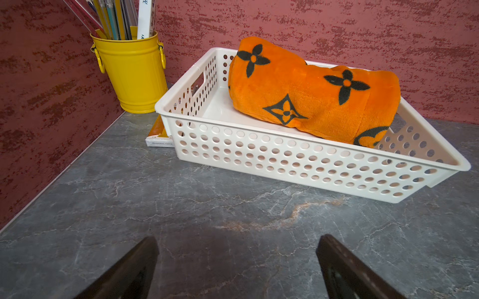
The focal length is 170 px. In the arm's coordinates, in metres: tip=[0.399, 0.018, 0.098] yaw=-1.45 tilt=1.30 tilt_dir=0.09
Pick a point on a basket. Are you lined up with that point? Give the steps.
Basket: pixel (222, 138)
Spot straight below the gripper: (229, 282)
Gap right in the image: about -0.016 m
Gap up in the image: about 0.122 m
Image right, in the arm's axes = (cos(yaw), sin(yaw)) = (cos(-1.45), sin(-1.45)) = (0.121, -0.993)
Image up, in the arm's axes = (-sin(yaw), cos(yaw)) = (0.993, 0.121)
Move = gap right * image right + gap up * image up = -0.016 * (0.121, -0.993) + 0.122 * (0.993, 0.121) = (0.119, 0.031) m
Target = tip + move = (0.399, 0.018) + (0.119, 0.031) = (0.518, 0.049) m
Distance to move = sqrt(0.119^2 + 0.031^2) = 0.123 m
Lined up (within 0.02 m)? 0.123 >= 0.02, so no
